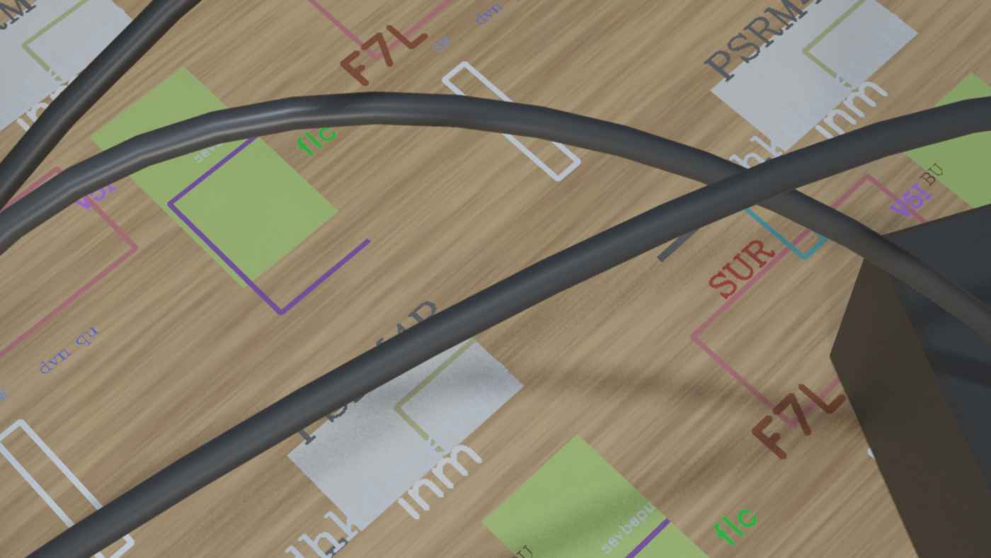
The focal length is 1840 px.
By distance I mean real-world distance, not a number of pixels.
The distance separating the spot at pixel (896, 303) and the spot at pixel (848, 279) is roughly 3.3 inches.
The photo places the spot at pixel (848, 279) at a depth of 22.0 inches.
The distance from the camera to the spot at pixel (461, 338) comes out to 12.5 inches.
